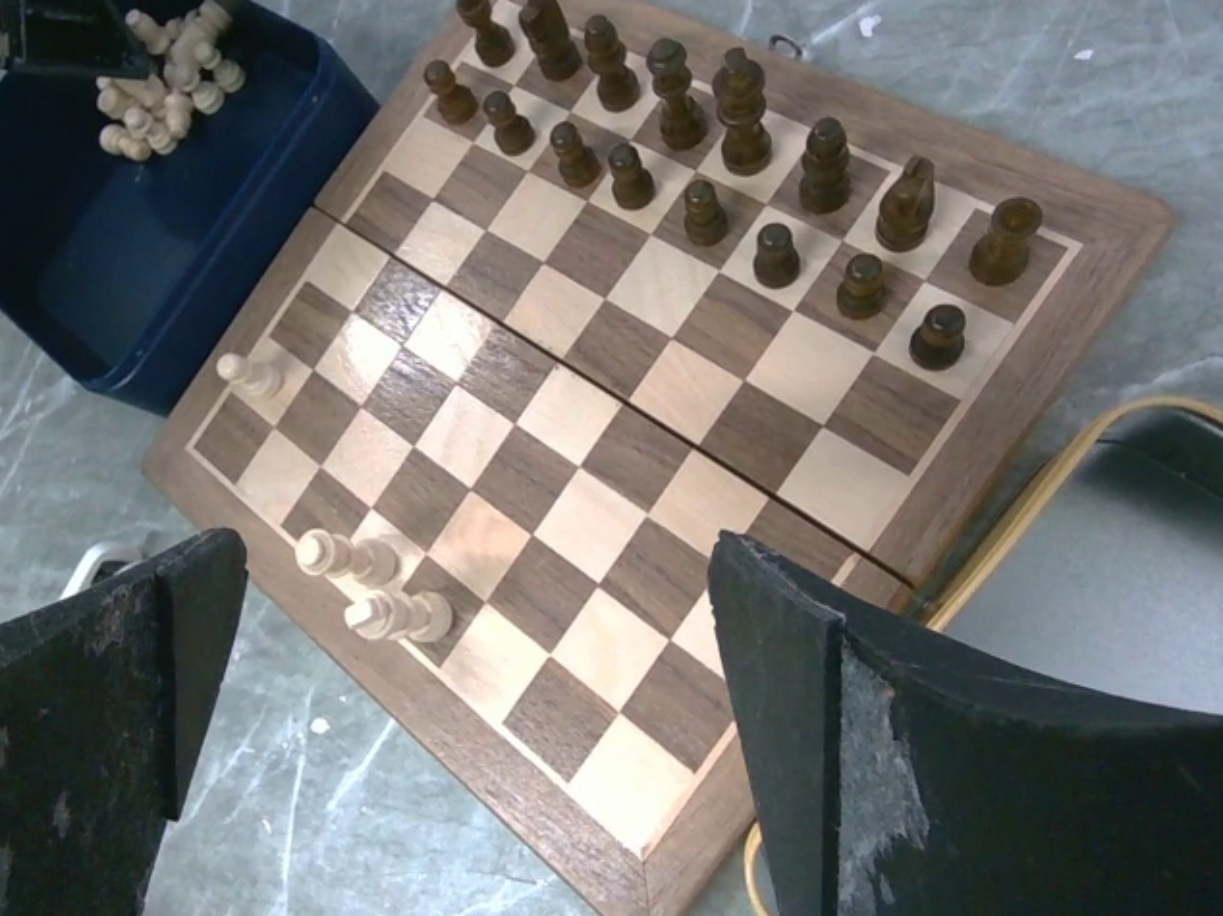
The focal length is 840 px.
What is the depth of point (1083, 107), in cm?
29.7
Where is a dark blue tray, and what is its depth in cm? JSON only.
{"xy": [120, 249], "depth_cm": 44.6}
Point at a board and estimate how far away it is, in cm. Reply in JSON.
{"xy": [433, 442], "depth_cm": 32.8}
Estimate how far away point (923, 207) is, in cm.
25.9
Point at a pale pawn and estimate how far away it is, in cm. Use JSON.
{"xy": [363, 560], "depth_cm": 30.9}
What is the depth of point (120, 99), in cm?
43.0
